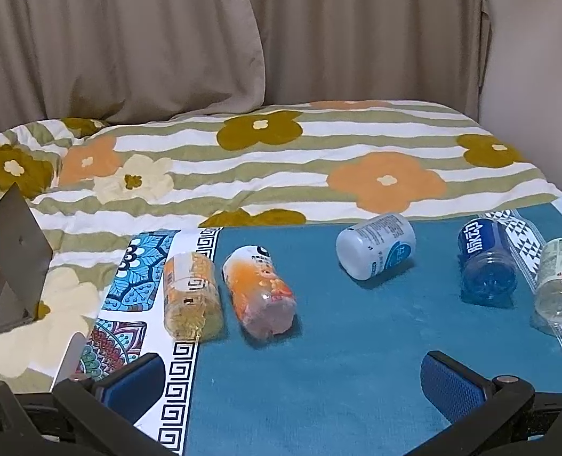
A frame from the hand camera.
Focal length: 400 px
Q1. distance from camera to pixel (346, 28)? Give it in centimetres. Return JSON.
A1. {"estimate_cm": 139.3}

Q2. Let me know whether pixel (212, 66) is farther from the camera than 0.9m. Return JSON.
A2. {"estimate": true}

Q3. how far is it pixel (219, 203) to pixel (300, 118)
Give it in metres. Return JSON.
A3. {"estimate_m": 0.466}

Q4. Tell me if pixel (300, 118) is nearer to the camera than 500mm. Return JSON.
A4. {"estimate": false}

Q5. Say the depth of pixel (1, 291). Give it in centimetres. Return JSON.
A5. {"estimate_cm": 74.0}

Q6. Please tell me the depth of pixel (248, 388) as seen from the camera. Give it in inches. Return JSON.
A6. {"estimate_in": 13.8}

